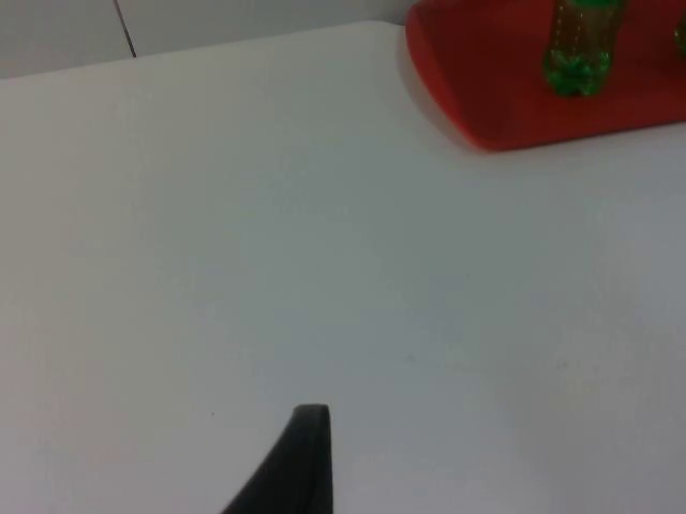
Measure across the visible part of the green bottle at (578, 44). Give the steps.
True size ≈ 5.8 cm
Endpoints: (550, 39), (612, 51)
Apparent size = √((612 - 550)² + (51 - 39)²) = 63 px
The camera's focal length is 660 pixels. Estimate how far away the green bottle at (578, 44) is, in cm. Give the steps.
Depth = focal length × true size / apparent size = 660 × 5.8 / 63 = 60.8 cm
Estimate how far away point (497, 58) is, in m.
0.687
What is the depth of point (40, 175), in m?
0.608
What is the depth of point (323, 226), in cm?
55.2
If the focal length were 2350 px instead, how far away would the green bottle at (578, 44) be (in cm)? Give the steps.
Depth = focal length × true size / apparent size = 2350 × 5.8 / 63 = 216.3 cm
